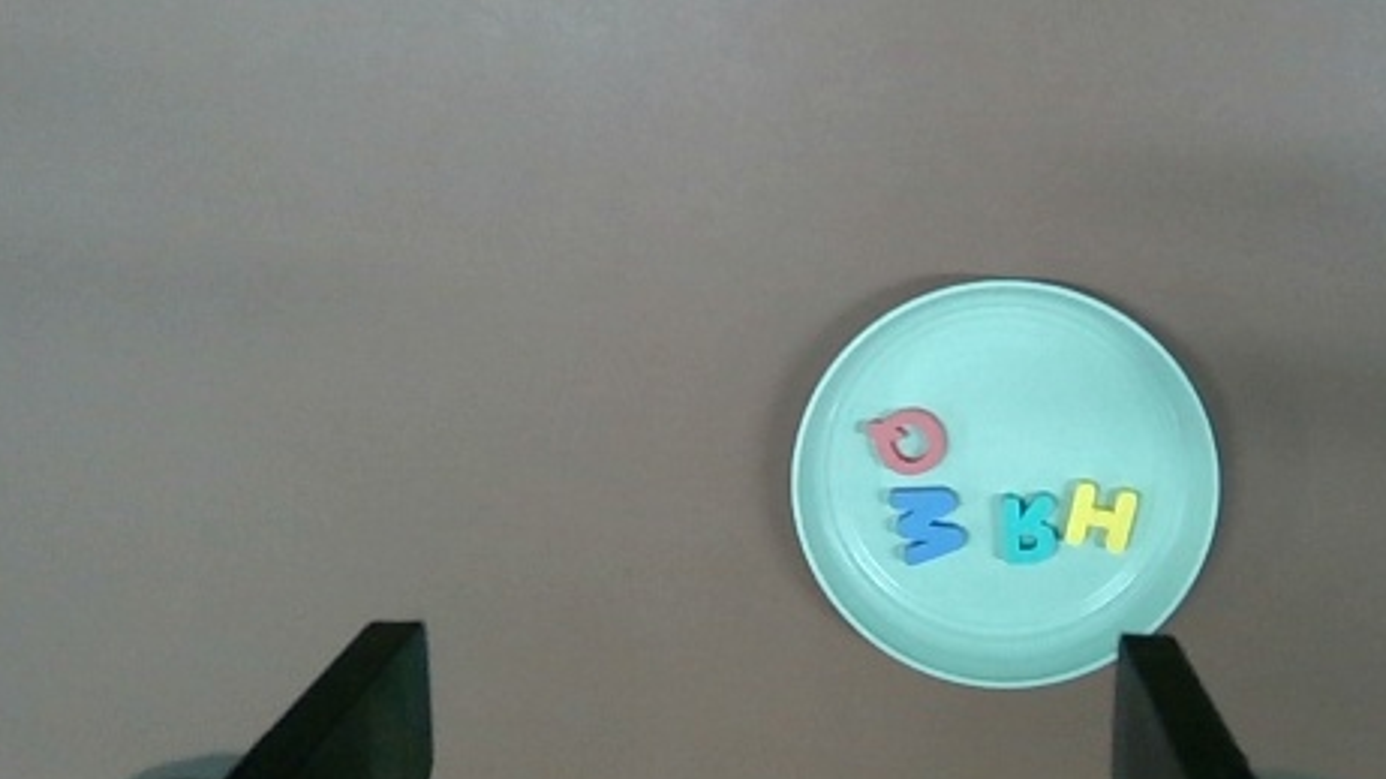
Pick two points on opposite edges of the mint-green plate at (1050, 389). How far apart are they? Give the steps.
True size ≈ 20.0 cm
Opposite edges: (861, 628), (1152, 337)
Apparent size = √((1152 − 861)² + (628 − 337)²) = 412 px
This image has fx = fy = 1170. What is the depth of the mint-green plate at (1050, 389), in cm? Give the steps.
Distance = focal length × true size ÷ apparent size = 1170 × 20.0 ÷ 412 = 56.8 cm
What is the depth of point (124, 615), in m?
0.617
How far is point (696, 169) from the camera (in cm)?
56.5
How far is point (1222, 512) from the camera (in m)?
0.570
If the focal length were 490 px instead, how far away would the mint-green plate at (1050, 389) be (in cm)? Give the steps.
Distance = focal length × true size ÷ apparent size = 490 × 20.0 ÷ 412 = 23.8 cm
